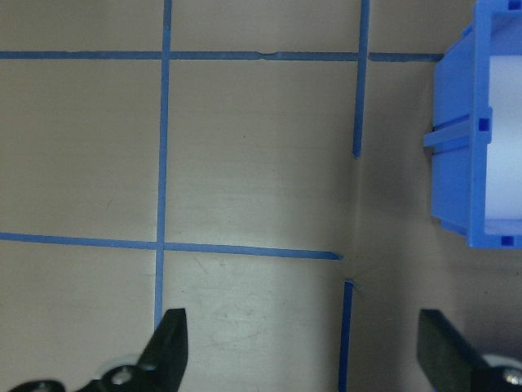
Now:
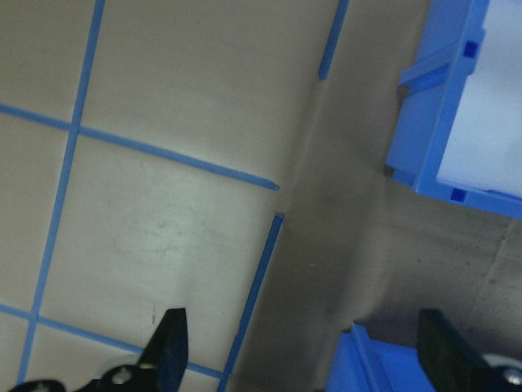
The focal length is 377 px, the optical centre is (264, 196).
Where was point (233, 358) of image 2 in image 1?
out of view
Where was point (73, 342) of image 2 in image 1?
out of view
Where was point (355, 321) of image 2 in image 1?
hidden
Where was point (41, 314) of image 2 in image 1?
out of view
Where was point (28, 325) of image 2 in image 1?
out of view
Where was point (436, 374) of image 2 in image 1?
on the gripper
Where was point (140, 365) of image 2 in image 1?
on the gripper
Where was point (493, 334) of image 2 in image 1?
out of view
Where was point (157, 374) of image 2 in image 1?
on the gripper
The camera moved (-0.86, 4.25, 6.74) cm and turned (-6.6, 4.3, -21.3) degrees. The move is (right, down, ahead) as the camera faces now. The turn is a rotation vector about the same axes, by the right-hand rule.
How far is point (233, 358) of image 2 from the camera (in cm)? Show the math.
Same point in image 1: out of view, so can't triangulate
Estimated depth ≈ 40.4 cm
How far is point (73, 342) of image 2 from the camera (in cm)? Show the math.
Same point in image 1: out of view, so can't triangulate
Estimated depth ≈ 41.1 cm
